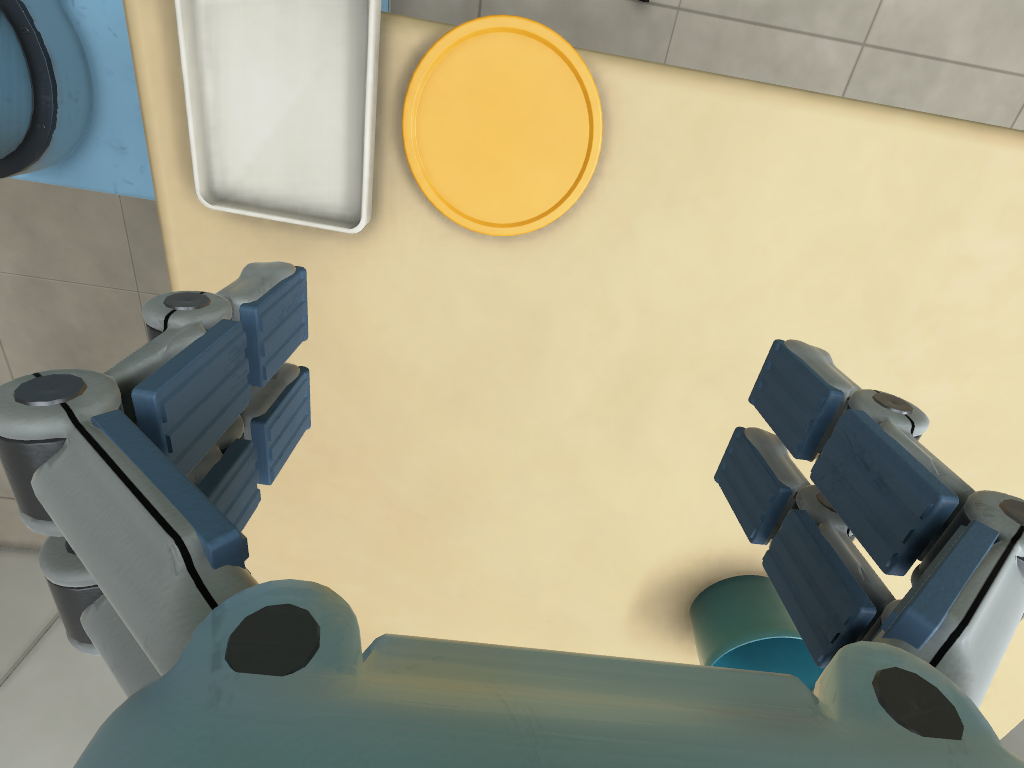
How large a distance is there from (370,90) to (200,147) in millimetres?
96

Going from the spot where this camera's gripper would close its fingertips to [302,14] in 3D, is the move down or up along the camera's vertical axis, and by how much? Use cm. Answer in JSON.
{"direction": "up", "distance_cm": 17.7}

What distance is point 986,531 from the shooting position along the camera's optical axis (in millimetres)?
82

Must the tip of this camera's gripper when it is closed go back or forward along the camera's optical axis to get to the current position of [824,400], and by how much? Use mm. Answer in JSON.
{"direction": "back", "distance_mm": 29}

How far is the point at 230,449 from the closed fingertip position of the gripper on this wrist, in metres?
0.075

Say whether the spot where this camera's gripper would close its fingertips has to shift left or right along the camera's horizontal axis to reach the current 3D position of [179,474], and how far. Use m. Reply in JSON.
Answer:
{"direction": "left", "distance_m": 0.046}

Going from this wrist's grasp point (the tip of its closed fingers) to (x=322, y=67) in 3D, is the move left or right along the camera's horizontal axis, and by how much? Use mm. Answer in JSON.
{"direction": "left", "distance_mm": 100}

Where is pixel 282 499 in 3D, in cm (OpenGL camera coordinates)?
(-17.6, -8.9, -41.5)

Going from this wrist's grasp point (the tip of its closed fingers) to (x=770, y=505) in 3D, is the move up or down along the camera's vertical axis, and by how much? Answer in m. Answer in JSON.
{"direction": "down", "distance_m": 0.031}

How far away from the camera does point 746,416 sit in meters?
0.376

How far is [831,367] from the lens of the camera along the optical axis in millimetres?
129

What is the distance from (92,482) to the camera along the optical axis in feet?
0.217

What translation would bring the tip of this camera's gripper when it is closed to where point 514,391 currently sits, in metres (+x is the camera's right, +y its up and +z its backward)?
(-0.004, -0.005, -0.217)

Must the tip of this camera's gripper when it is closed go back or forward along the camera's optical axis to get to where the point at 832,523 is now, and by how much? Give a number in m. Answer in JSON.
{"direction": "back", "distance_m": 0.026}

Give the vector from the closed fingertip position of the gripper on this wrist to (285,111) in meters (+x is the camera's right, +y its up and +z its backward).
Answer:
(-0.123, 0.141, -0.131)

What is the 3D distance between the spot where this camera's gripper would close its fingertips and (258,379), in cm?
6.8

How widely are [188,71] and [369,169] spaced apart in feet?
0.302

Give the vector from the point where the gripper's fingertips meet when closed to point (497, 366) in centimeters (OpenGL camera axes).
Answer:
(-1.5, 1.1, -20.8)

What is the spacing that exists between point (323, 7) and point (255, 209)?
10.5 cm

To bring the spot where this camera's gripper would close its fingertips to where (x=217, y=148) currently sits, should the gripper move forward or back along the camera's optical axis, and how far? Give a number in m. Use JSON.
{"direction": "forward", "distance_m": 0.139}
